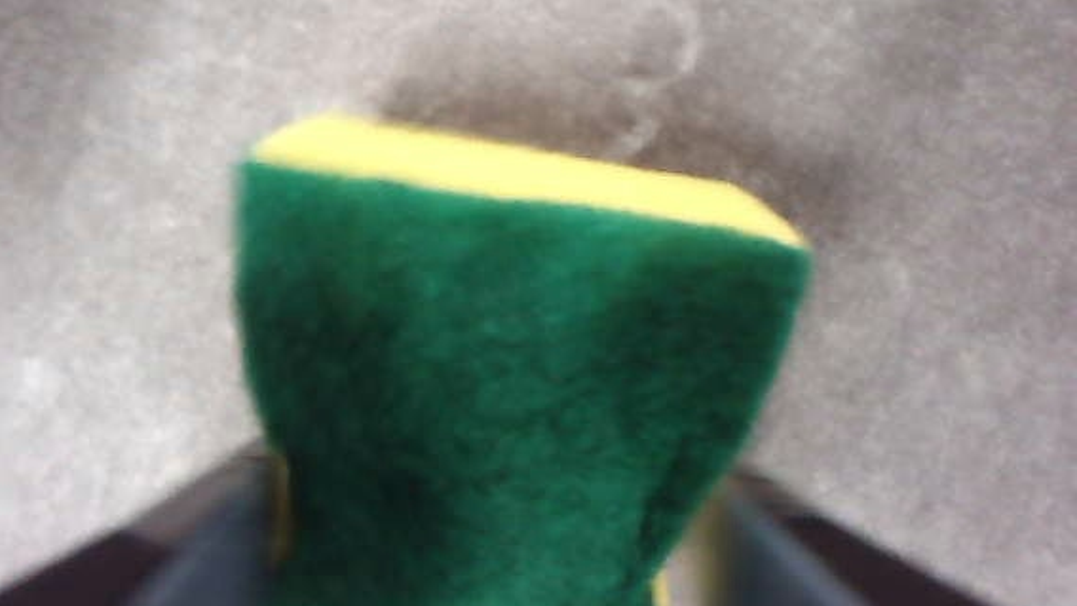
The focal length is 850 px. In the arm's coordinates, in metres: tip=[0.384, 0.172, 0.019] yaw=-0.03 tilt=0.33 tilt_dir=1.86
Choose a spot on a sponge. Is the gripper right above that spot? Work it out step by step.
Sponge: pixel (513, 348)
Going straight down, the gripper lands at: (483, 449)
Offset right in the picture ≈ 0.006 m
Offset up in the picture ≈ 0.019 m
Picture right, in the arm's axes = (cos(yaw), sin(yaw)) = (cos(-0.03), sin(-0.03)) = (1.000, -0.030)
Picture up, in the arm's axes = (-sin(yaw), cos(yaw)) = (0.030, 1.000)
Move = offset right * picture right + offset up * picture up = 0.006 * (1.000, -0.030) + 0.019 * (0.030, 1.000) = (0.007, 0.019) m
Goal = tip + move = (0.384, 0.172) + (0.007, 0.019) = (0.391, 0.191) m
Distance to move = sqrt(0.007^2 + 0.019^2) = 0.02025 m
Lined up (within 0.02 m)? 0.02025 >= 0.02, so no
